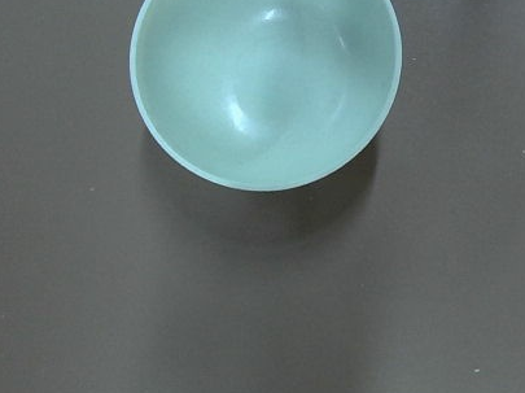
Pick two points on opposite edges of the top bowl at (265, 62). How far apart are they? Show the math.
True span ≈ 13.5 cm
Edge pixels: (130, 58), (401, 58)
Apparent span = 401 - 130 = 271 px
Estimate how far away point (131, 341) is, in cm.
33.7
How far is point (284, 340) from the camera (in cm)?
33.5
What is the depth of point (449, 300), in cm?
33.5
